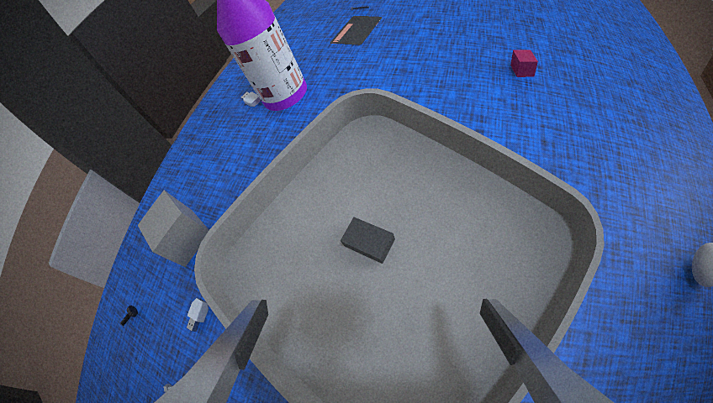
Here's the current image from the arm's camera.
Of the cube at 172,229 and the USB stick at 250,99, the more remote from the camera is the USB stick.
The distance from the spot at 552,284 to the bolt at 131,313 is 16.9 in.
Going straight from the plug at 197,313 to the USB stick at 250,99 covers 10.9 in.
